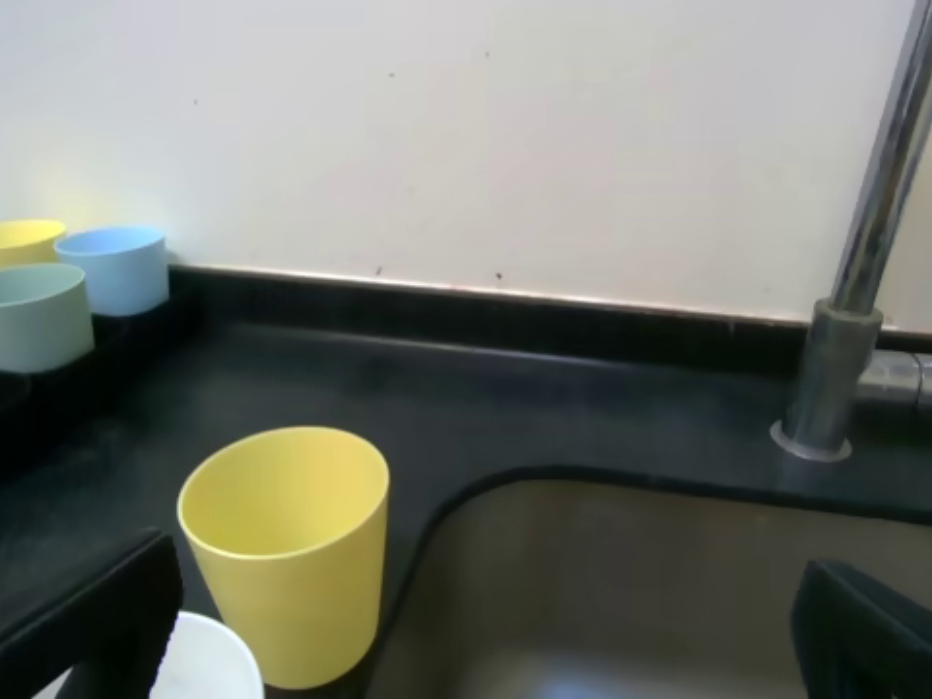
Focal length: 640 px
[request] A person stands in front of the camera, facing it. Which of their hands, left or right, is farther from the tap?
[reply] Right.
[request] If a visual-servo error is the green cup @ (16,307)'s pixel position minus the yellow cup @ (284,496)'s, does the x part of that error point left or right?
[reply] Left.
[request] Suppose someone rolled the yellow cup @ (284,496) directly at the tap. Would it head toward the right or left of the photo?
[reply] Right.
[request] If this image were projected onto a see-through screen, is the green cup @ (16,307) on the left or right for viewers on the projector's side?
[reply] Left.
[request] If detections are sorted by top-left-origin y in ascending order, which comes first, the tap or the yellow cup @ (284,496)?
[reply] The tap.
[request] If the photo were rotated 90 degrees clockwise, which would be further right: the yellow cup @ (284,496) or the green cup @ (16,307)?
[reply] The green cup.
